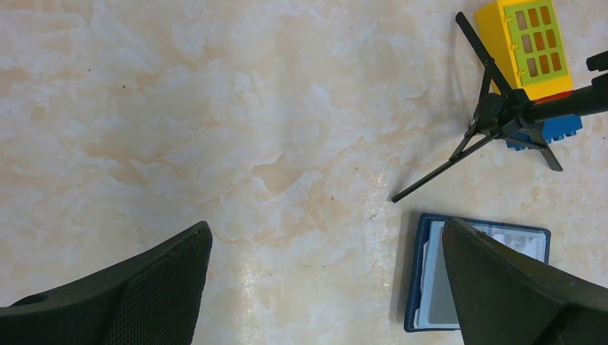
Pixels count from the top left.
how far away is the spot at 51,111 from the camera in this shot
Options: 38.2 in | 25.5 in | 17.0 in | 11.3 in
11.3 in
depth of the spot at 380,263
Options: 5.9 in | 13.2 in | 8.9 in | 4.0 in
13.2 in
I need to know if the spot at 172,132 is closer than 7 in to the camera.
Options: Yes | No
No
